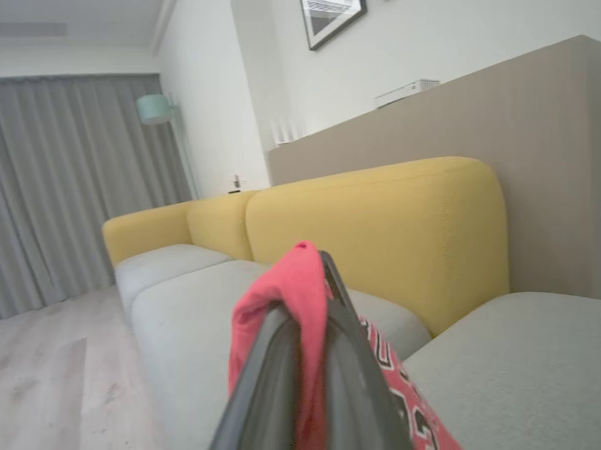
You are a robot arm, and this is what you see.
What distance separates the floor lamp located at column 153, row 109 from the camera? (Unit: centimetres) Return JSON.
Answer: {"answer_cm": 282.0}
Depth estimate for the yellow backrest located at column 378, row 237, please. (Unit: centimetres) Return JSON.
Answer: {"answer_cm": 83.5}
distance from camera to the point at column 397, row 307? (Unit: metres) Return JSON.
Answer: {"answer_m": 0.762}
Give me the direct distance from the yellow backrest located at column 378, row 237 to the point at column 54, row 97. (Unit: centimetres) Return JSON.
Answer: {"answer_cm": 343.9}
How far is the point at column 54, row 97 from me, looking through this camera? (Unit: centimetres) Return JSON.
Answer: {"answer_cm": 285.8}
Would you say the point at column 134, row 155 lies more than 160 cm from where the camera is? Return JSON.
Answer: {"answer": true}
